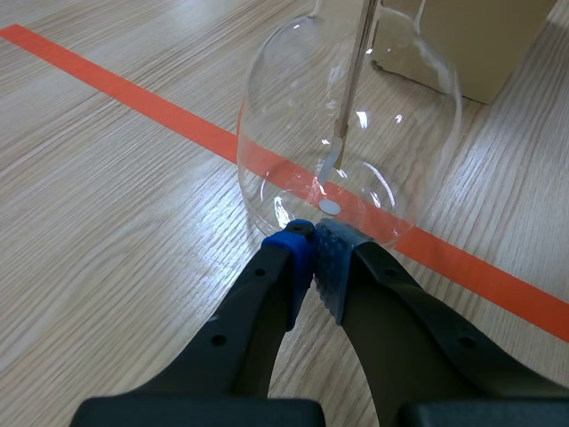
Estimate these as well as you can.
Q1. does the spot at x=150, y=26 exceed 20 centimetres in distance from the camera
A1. yes

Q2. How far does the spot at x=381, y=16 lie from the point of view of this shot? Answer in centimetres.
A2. 25.0 centimetres

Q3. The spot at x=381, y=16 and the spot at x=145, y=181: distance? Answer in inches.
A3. 7.9 inches

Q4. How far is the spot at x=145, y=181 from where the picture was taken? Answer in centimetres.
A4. 19.9 centimetres

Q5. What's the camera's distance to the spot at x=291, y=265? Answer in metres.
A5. 0.104 metres

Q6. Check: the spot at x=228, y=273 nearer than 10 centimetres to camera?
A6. no

